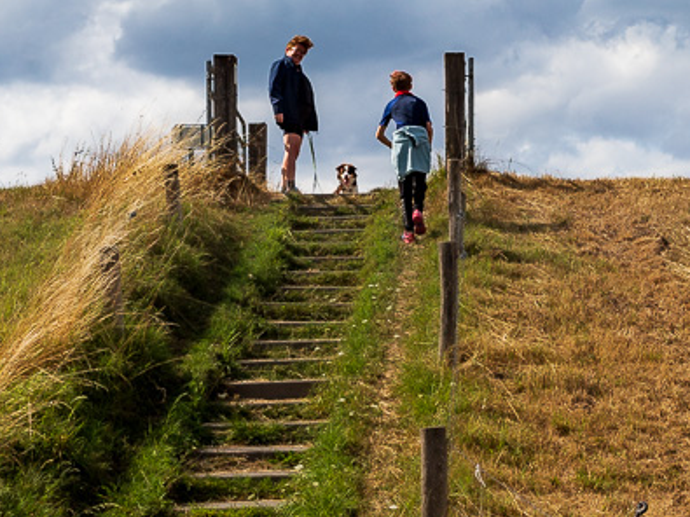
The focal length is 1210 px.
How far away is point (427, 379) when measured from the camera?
12103mm

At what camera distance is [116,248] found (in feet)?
43.0

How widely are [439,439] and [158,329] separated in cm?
590

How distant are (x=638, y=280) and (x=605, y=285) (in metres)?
0.63

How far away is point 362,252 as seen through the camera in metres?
17.5

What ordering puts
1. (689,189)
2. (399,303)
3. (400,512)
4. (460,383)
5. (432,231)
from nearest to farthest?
(400,512) → (460,383) → (399,303) → (432,231) → (689,189)

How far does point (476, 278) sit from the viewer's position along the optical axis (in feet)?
49.5

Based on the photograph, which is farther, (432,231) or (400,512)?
(432,231)

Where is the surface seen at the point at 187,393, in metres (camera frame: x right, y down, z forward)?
(-1.59, 1.39, 12.53)

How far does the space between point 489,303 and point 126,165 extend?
23.4 ft

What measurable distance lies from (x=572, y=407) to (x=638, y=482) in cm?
156

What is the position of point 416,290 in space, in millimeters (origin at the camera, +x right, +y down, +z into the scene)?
(910, 410, 15164)

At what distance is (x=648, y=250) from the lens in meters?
17.3

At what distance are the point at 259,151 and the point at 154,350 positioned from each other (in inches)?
379

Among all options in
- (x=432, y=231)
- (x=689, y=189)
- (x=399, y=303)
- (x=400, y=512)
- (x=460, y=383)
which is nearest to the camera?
(x=400, y=512)

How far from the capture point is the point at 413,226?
56.1 ft

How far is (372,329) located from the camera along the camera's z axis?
14.0m

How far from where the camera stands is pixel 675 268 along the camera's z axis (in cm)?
1649

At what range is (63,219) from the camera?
18488mm

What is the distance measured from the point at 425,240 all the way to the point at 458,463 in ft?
24.1

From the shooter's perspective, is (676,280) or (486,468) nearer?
(486,468)

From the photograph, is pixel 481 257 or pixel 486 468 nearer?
pixel 486 468

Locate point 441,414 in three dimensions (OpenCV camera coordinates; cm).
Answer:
(90, 146, 1115)
